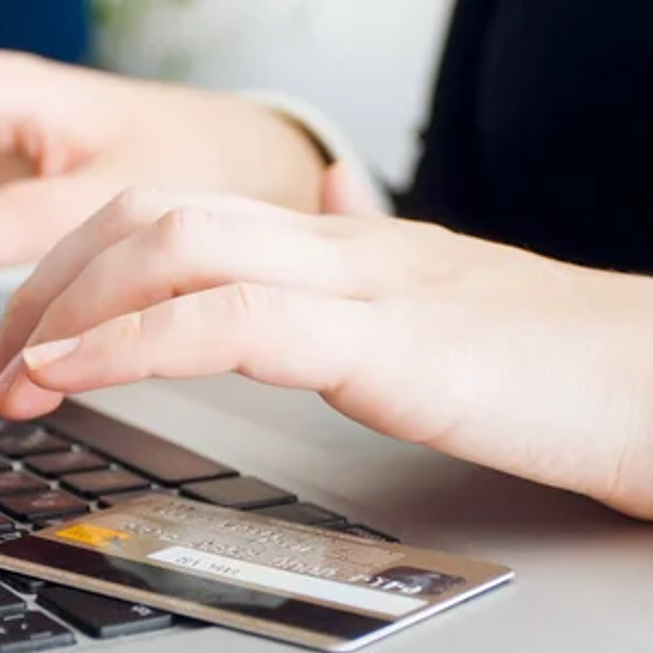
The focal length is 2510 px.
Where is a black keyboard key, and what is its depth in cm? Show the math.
Pixel: (133, 447)
Edge pixels: (51, 414), (229, 475)
Apparent size = sqrt((229 - 51)^2 + (475 - 414)^2) = 188 px
Physical size ≈ 4.1 cm
Distance = focal length * physical size / apparent size = 2510 * 4.1 / 188 = 54.7 cm
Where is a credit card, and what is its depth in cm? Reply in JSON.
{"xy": [247, 573], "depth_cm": 44.7}
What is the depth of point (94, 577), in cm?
44.6
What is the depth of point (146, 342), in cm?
47.0
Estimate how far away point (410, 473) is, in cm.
52.4
